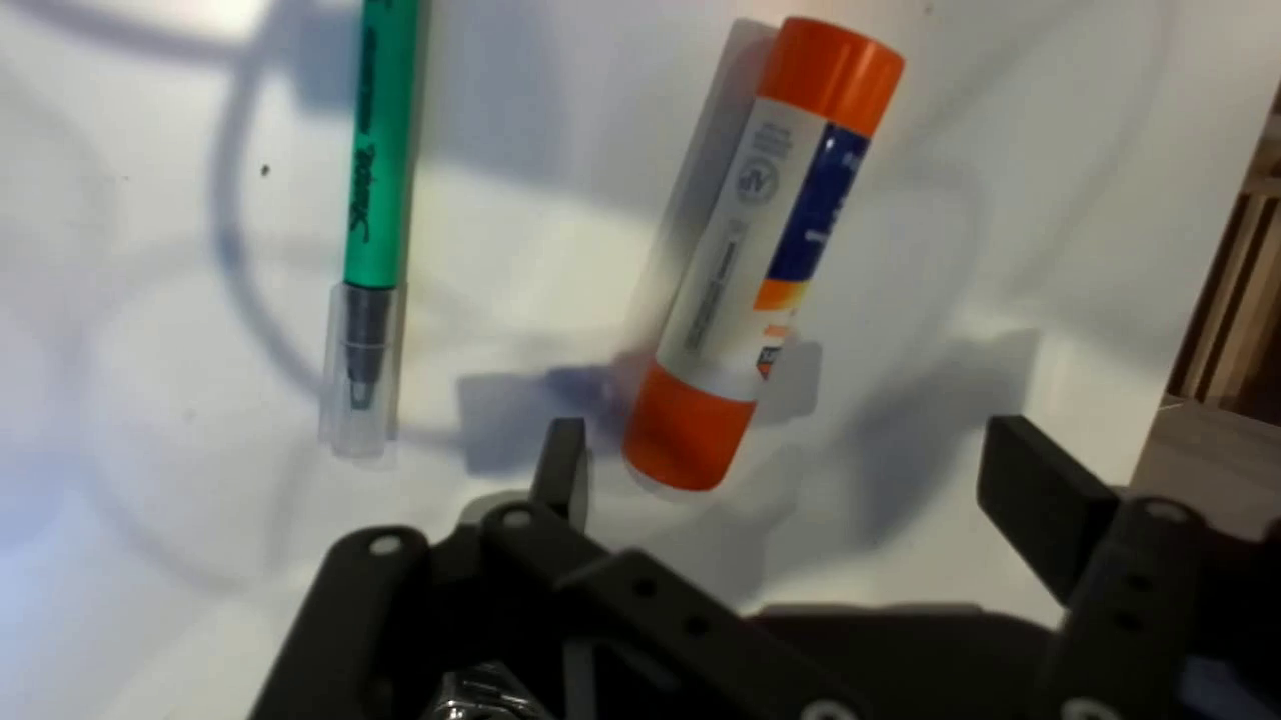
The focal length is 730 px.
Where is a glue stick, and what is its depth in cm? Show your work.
Pixel: (746, 240)
Edges: (702, 234), (811, 280)
Apparent size = √((811 − 702)² + (280 − 234)²) = 118 px
Real size ≈ 2.5 cm
Distance from the camera = focal length × real size ÷ apparent size = 730 × 2.5 ÷ 118 = 15.5 cm
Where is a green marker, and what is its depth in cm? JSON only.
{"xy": [380, 161], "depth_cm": 14.3}
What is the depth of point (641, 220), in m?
0.170
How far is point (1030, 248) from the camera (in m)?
0.198
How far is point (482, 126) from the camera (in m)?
0.155
